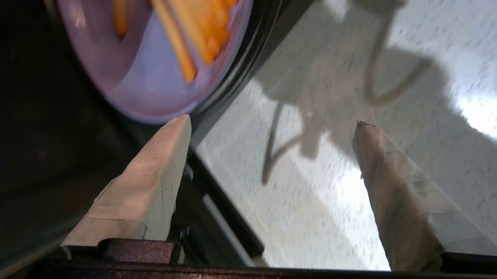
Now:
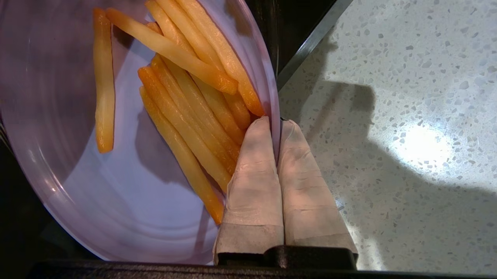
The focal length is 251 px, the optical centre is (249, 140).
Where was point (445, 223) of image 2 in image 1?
[456, 152]
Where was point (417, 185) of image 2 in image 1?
[433, 112]
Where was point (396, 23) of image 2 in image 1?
out of view
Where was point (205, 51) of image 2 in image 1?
out of view
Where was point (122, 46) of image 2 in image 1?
out of view
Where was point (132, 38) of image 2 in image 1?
out of view
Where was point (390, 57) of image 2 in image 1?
out of view
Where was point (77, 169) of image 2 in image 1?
[127, 75]
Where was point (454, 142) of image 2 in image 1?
[481, 66]
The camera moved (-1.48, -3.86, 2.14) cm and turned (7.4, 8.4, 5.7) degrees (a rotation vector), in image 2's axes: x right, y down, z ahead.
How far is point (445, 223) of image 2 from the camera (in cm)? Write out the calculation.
Same point in image 1: (456, 152)
Lens distortion: small
With the camera's turn undone = (456, 152) rotated by (-7.4, -8.4, -5.7) degrees = (404, 165)
Parallax in y = 165 − 223 = -58 px
Pixels from centre = 165 − 140 = 25 px
Depth = (focal length × move down − pixels from centre × move ahead) / parallax = (251 × (-3.86) − 25 × 2.14) / (-58) = (-968.86 − 53.5) / (-58) = -1022.36 / (-58) = 17.6 cm
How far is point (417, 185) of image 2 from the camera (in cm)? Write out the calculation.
Same point in image 1: (433, 112)
Lens distortion: small
With the camera's turn undone = (433, 112) rotated by (-7.4, -8.4, -5.7) degrees = (378, 131)
Parallax in y = 131 − 185 = -54 px
Pixels from centre = 131 − 140 = -9 px
Depth = (focal length × move down − pixels from centre × move ahead) / parallax = (251 × (-3.86) − (-9) × 2.14) / (-54) = (-968.86 − (-19.26)) / (-54) = -949.6 / (-54) = 17.6 cm
